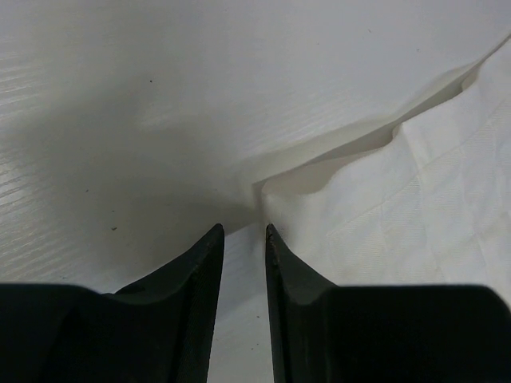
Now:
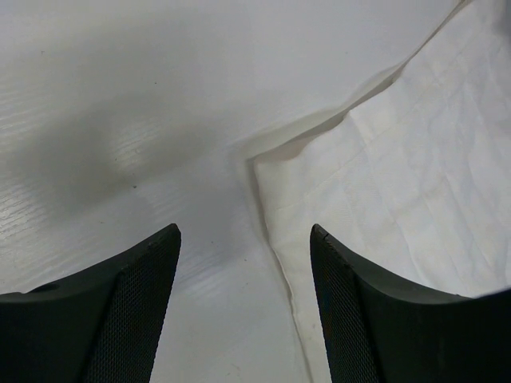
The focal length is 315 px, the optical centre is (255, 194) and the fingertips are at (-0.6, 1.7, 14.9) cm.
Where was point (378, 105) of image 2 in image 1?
[441, 119]
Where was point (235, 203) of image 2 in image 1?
[236, 237]
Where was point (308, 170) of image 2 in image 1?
[338, 202]
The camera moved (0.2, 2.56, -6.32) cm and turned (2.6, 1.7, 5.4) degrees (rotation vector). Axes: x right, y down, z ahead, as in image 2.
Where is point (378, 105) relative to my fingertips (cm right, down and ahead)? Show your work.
In image 1: (441, 119)
Lens distortion: small
Corrected for the turn = (441, 119) rotated by (-2.6, -1.7, -5.4) degrees = (420, 119)
Disparity in x = 420 - 378 = 42 px
Pixels from centre = 420 - 255 = 165 px
Depth = (focal length × move right - pixels from centre × move ahead) / disparity = (315 × 0.2 - 165 × (-6.32)) / 42 = (63 - (-1042.8)) / 42 = 1105.8 / 42 = 26.3 cm
Right of the camera ≈ 10.4 cm
Down from the camera ≈ -7.5 cm
Offset = (right, down, depth) - fingertips = (10.4, -7.5, 26.3) - (-0.6, 1.7, 14.9) = (11.0, -9.2, 11.4) cm
If I closed now, would that point be between the fingertips? no
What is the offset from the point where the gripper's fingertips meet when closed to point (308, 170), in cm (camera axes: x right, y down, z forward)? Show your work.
In image 1: (338, 202)
Lens distortion: small
Corrected for the turn = (338, 202) rotated by (-2.6, -1.7, -5.4) degrees = (329, 209)
Disparity in y = 209 - 170 = 39 px
Pixels from centre = 209 - 194 = 15 px
Depth = (focal length × move down - pixels from centre × move ahead) / disparity = (315 × 2.56 - 15 × (-6.32)) / 39 = (806.4 - (-94.8)) / 39 = 901.2 / 39 = 23.1 cm
Right of the camera = (x - centre x) × depth / focal length = (308 - 255) × 23.1 / 315 = 3.9 cm
Down from the camera = (y - centre y) × depth / focal length = (170 - 194) × 23.1 / 315 = -1.8 cm
Offset = (right, down, depth) - fingertips = (3.9, -1.8, 23.1) - (-0.6, 1.7, 14.9) = (4.5, -3.5, 8.2) cm
If I closed now, would that point be between the fingertips? no
